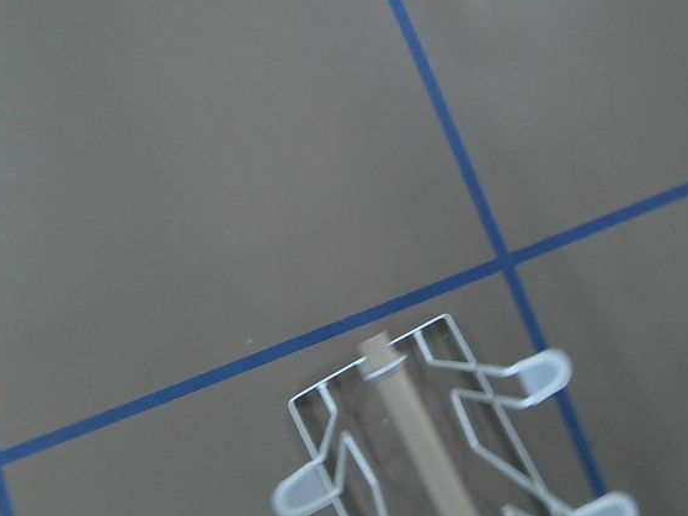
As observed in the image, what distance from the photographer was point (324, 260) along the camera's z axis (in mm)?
441

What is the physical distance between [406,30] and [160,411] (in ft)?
1.168

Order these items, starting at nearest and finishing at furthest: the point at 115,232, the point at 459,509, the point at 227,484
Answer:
the point at 459,509 < the point at 227,484 < the point at 115,232

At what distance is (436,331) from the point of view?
431mm

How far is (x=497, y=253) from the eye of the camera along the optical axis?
43.9 centimetres

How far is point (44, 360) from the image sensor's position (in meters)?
0.435

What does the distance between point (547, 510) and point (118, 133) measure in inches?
17.02

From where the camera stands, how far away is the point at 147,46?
18.44 inches

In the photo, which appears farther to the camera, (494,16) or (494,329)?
(494,16)

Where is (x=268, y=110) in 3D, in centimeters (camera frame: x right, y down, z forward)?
(-6.0, -11.9, 45.9)

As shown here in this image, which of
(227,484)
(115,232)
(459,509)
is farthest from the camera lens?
(115,232)

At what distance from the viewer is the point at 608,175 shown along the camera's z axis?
445 mm

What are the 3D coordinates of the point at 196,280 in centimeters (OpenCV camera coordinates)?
(-11.3, 1.7, 44.1)

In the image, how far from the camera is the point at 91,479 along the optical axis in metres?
0.422

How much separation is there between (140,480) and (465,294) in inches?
10.82

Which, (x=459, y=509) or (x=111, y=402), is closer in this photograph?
(x=459, y=509)

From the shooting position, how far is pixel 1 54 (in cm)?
47.0

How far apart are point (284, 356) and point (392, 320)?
8.5 centimetres

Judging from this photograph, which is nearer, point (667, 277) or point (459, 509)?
point (459, 509)

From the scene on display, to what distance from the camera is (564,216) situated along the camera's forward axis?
441 millimetres

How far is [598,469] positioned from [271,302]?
0.271 meters

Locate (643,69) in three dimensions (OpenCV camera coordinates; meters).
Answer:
(0.244, -0.154, 0.456)

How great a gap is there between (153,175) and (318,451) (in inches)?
9.70
